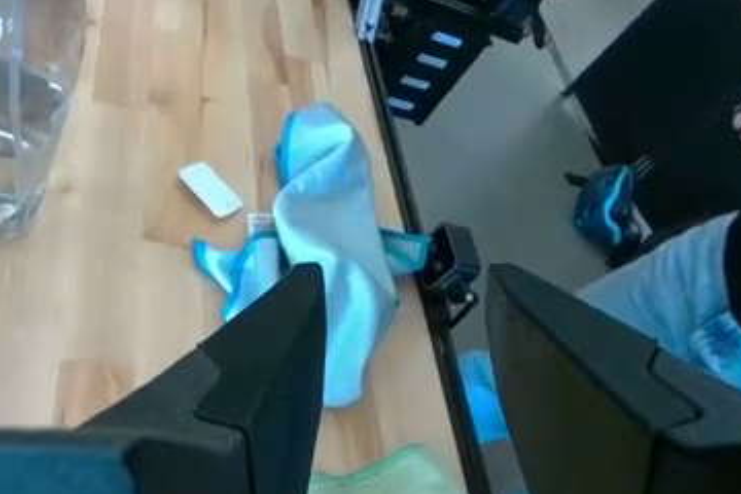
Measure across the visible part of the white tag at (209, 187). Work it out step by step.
Actual span ≈ 5.1 cm
Opposite edges: (188, 166), (233, 211)
Span in the image = √((233 - 188)² + (211 - 166)²) = 64 px
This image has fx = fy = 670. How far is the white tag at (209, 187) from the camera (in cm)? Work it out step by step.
Distance = focal length × actual span / span in the image = 670 × 5.1 / 64 = 53.4 cm
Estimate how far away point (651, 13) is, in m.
2.77
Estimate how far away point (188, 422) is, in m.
0.06
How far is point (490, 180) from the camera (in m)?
2.36
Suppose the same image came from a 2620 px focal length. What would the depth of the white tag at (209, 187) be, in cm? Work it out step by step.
Distance = focal length × actual span / span in the image = 2620 × 5.1 / 64 = 208.8 cm
